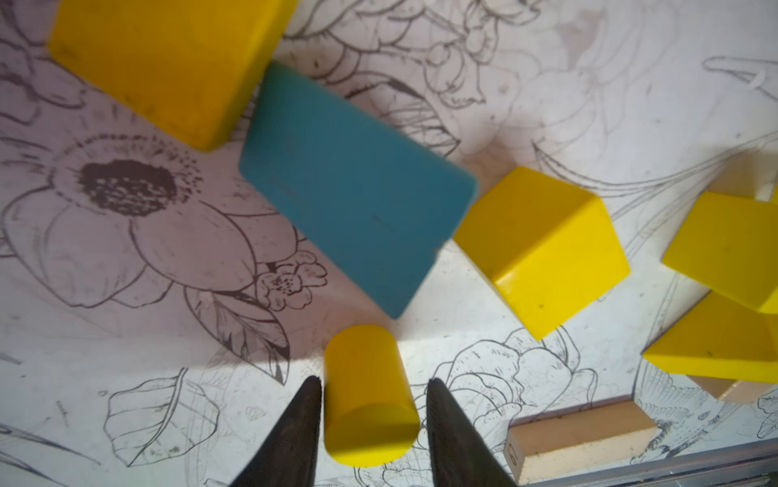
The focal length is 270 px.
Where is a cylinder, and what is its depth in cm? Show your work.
Position in the image: (367, 400)
Edges: (324, 396), (412, 395)
Apparent span = √((412 - 324)² + (396 - 395)²) = 88 px
Real span ≈ 2.7 cm
Distance = focal length · real span / apparent span = 270 · 2.7 / 88 = 8.3 cm
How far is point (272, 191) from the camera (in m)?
0.07
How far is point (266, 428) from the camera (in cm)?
12.0
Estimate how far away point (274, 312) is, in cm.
9.7
